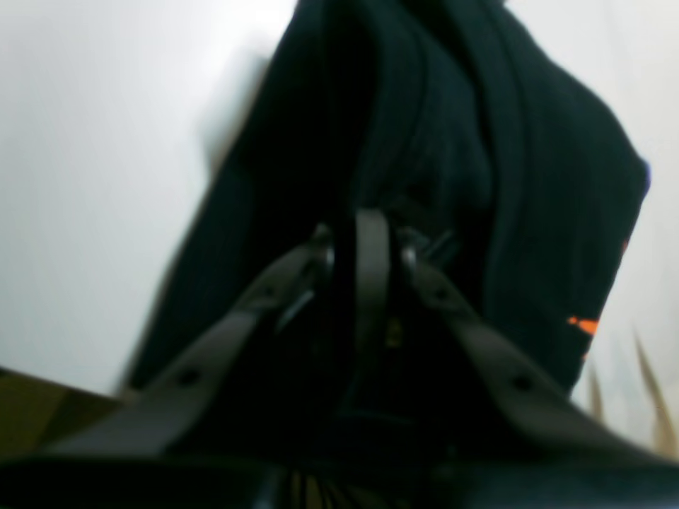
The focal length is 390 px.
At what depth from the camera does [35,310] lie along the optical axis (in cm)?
14.8

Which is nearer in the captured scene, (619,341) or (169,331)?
(169,331)

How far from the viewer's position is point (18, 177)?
146 millimetres

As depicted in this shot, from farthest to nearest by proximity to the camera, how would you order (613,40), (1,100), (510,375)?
1. (613,40)
2. (1,100)
3. (510,375)

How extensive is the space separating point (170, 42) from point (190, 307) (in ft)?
0.369

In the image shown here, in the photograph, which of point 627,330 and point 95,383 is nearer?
point 95,383

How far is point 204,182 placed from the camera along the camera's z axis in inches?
6.44

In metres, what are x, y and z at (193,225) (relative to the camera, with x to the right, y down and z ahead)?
(-0.060, -0.012, 0.161)

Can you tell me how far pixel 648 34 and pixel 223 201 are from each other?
38.0 centimetres

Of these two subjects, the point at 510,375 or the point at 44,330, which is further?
the point at 44,330

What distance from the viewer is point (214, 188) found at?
16.1 centimetres

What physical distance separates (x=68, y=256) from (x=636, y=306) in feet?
1.246

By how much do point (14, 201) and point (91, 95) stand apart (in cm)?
5.0

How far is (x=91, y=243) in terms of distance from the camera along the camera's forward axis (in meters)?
0.155

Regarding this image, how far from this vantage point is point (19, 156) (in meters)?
0.146

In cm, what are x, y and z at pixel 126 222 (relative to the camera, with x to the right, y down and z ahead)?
(-8.6, -1.3, 15.9)

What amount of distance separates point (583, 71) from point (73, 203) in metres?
0.329

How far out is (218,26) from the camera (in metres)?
0.173

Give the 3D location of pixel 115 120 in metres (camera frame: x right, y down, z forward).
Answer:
(-0.090, -0.054, 0.158)

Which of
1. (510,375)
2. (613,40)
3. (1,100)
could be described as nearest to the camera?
(510,375)

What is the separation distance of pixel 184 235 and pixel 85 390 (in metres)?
0.072

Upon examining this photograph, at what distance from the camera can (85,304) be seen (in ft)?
0.505

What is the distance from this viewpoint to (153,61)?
0.535 ft
